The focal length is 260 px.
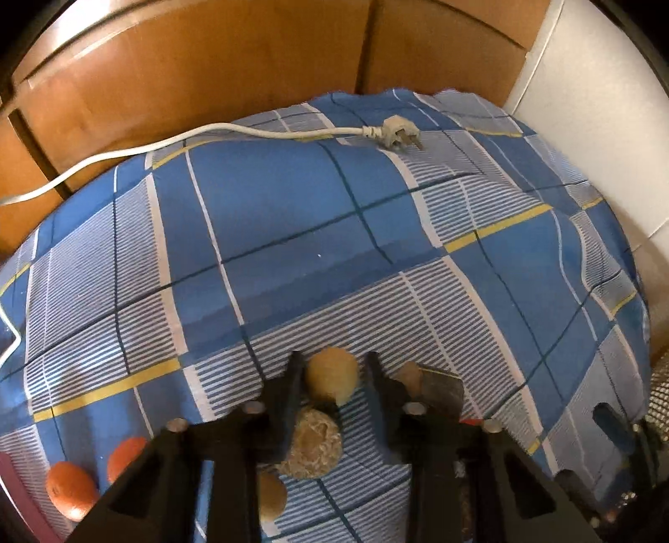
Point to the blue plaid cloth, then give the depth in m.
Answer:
(292, 217), 0.158 m

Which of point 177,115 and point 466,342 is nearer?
point 466,342

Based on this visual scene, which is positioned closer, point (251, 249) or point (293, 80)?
point (251, 249)

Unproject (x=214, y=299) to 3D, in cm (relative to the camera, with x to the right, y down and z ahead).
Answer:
(-6.6, 0.5, 13.3)

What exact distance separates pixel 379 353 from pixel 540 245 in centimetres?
17.6

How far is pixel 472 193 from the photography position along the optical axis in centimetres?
16.0

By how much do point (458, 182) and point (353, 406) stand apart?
0.536 ft

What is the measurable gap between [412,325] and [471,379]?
0.05 meters

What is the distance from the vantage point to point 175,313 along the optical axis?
0.13 metres

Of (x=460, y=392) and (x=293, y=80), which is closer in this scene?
(x=460, y=392)

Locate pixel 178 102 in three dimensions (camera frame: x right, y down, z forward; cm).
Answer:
(-15.3, -18.8, 16.9)

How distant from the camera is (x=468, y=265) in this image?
0.16 m

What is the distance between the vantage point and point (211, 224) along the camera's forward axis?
0.497 ft

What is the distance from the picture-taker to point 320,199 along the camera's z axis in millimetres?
158

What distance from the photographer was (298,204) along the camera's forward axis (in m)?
0.16

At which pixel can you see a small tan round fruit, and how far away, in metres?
(331, 378), 0.100 metres

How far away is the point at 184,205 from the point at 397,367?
17.4 centimetres

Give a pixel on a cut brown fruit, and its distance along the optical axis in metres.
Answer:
(311, 447), 0.091 metres

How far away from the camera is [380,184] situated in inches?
6.21

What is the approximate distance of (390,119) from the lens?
0.608ft
